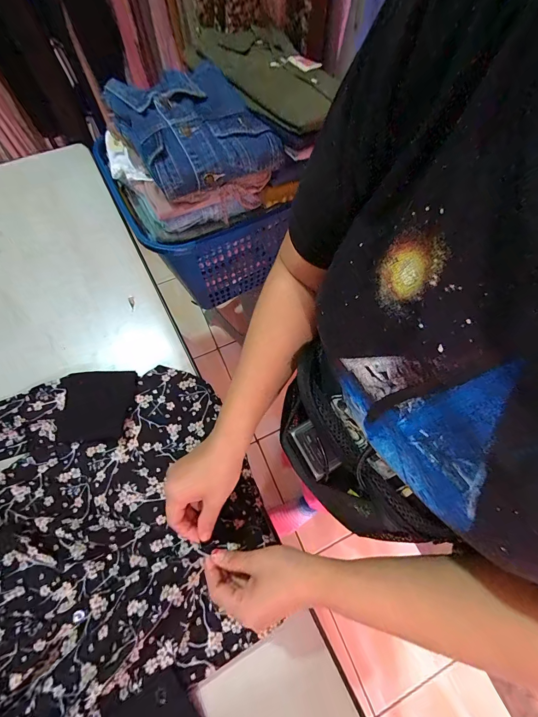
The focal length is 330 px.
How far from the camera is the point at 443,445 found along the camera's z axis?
20.2 centimetres

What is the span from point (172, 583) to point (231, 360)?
1.012m

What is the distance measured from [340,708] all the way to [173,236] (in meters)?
0.705

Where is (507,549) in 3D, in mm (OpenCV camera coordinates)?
(134, 106, 187)

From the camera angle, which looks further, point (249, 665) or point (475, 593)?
point (249, 665)

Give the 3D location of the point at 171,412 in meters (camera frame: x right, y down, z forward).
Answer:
(-0.145, 0.079, 0.488)

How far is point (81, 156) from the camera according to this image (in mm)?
665

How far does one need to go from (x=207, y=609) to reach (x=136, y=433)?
0.230m

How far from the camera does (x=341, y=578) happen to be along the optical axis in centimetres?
31.3

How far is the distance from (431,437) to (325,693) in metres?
0.366

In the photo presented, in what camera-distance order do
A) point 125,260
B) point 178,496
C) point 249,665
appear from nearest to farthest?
point 178,496
point 249,665
point 125,260

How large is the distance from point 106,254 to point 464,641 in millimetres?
804

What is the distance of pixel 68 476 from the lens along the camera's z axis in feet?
1.462

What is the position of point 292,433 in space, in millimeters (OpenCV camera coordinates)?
(24, 74, 328)

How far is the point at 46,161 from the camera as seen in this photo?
66.1 centimetres

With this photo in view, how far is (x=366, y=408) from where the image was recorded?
0.253 meters

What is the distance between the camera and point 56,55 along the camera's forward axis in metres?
0.844

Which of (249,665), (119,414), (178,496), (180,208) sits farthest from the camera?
(180,208)

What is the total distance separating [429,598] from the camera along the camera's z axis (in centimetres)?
28.5

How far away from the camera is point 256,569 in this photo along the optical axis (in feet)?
1.098

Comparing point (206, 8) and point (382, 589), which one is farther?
point (206, 8)

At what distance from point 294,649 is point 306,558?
145 mm
